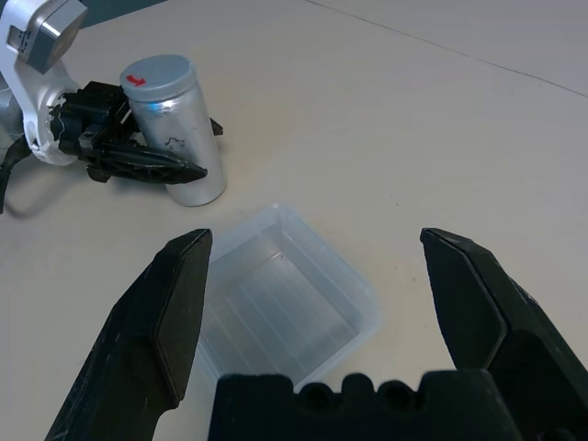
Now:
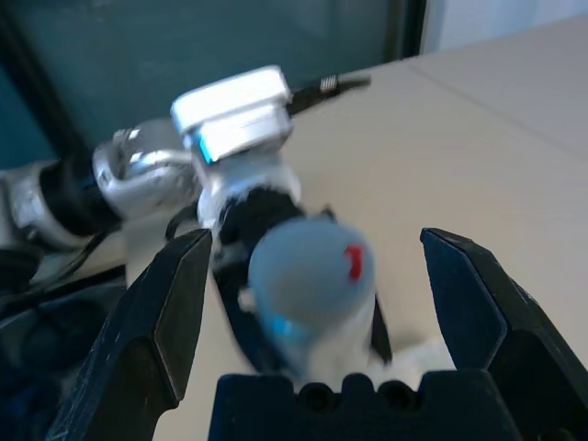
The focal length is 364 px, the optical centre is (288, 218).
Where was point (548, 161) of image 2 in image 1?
[392, 47]
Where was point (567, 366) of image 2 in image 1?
on the gripper
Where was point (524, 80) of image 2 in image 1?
out of view
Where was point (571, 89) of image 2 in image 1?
out of view
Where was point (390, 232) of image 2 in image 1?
[251, 134]
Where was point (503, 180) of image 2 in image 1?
[355, 69]
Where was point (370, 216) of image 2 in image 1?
[229, 123]
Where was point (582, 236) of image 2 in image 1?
[425, 103]
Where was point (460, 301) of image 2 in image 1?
on the gripper
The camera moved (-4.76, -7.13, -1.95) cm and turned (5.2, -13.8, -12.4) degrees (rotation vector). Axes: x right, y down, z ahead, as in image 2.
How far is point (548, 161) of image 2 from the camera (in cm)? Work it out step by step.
Match in image 1: (392, 47)
Lens distortion: small
Corrected for the turn = (392, 47) rotated by (-5.2, 13.8, 12.4) degrees = (525, 106)
Shift in y = 106 − 161 = -55 px
Pixels from centre = 106 − 218 = -112 px
Depth = (focal length × move down − pixels from centre × move ahead) ÷ shift = (364 × (-7.13) − (-112) × (-1.95)) ÷ (-55) = (-2595.32 − 218.4) ÷ (-55) = -2813.72 ÷ (-55) = 51.2 cm
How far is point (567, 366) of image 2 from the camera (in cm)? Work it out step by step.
Match in image 1: it moves with the camera, so can't triangulate
Estimated depth ≈ 6.8 cm
